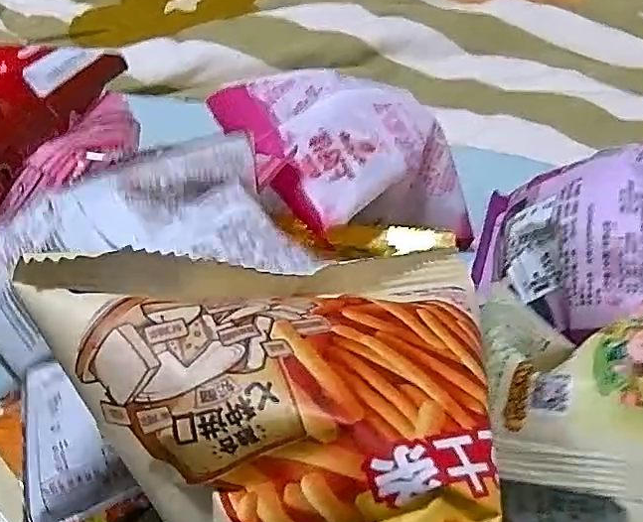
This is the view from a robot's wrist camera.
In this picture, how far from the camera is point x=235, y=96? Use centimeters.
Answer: 32.5
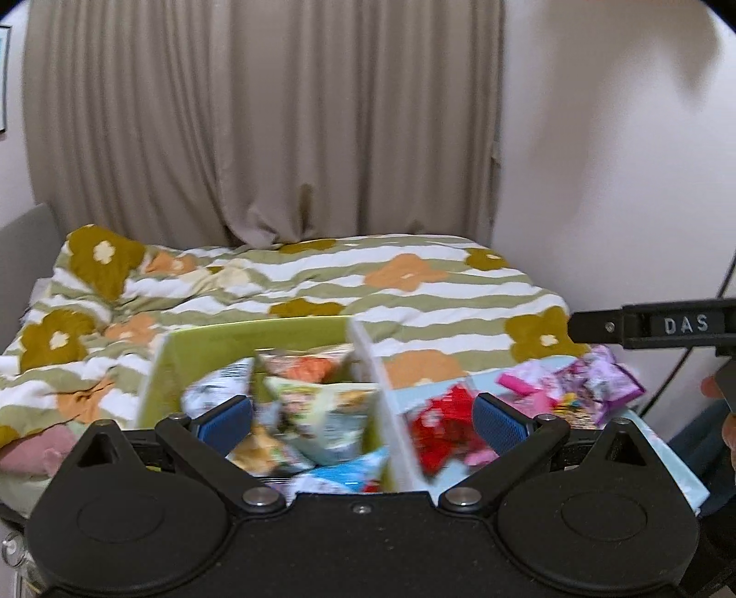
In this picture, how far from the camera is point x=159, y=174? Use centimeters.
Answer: 114.8
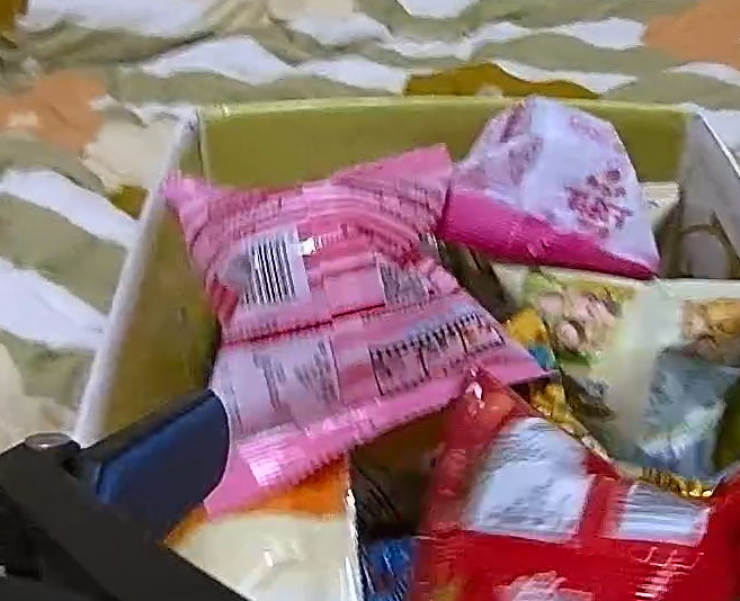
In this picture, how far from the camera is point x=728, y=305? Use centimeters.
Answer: 29.4
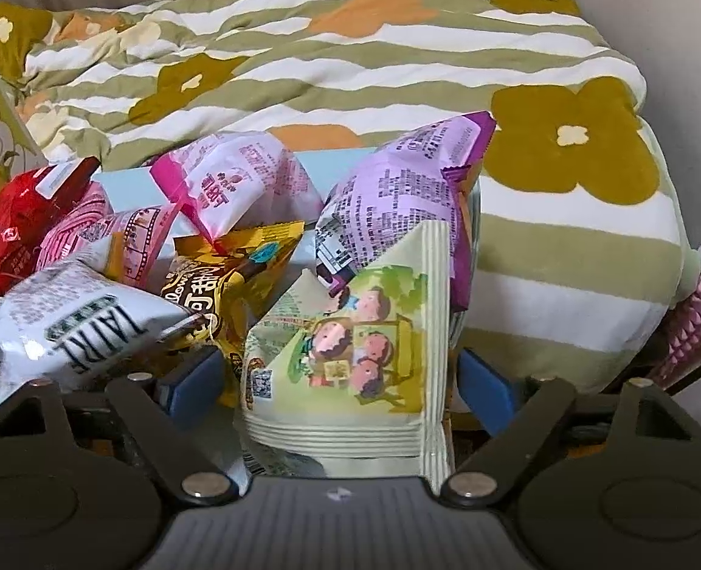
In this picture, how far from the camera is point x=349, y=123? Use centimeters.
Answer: 64.8
